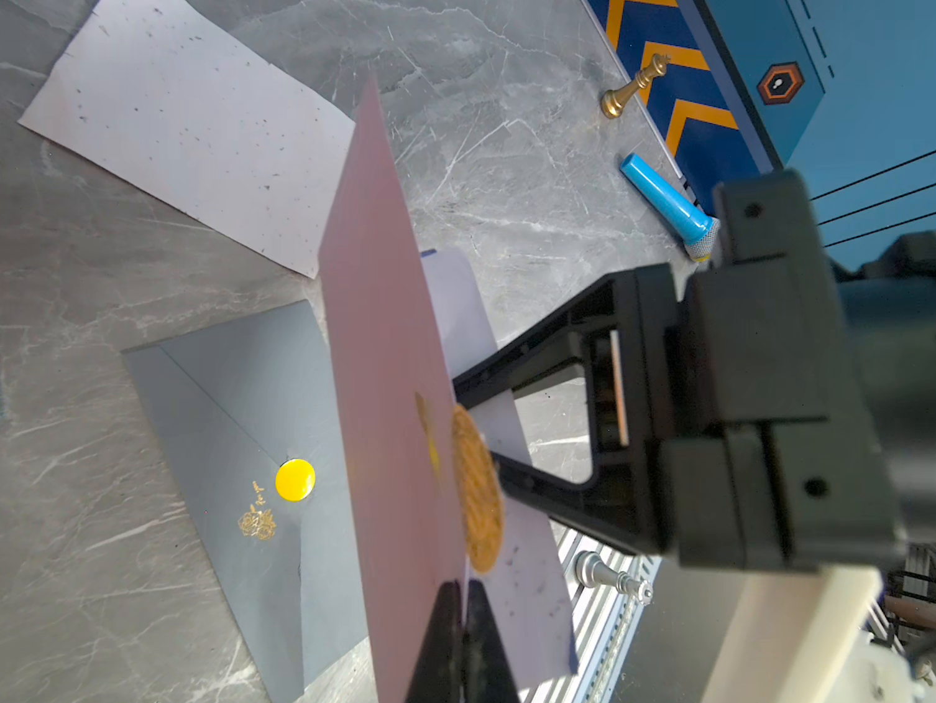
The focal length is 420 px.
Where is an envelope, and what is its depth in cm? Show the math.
Position in the image: (242, 414)
Edges: (215, 326), (341, 656)
Size in the image = √((341 - 215)² + (656 - 326)²) = 353 px
Physical size ≈ 21.9 cm
Depth = focal length · physical size / size in the image = 420 · 21.9 / 353 = 26.1 cm
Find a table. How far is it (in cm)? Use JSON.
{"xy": [75, 646], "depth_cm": 21.5}
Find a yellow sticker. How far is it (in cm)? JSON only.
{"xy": [293, 479], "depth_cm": 27.7}
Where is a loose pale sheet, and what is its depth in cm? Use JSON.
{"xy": [190, 129], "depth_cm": 27.0}
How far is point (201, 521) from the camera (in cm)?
24.7
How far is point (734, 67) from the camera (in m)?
0.522
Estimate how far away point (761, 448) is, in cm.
6.8
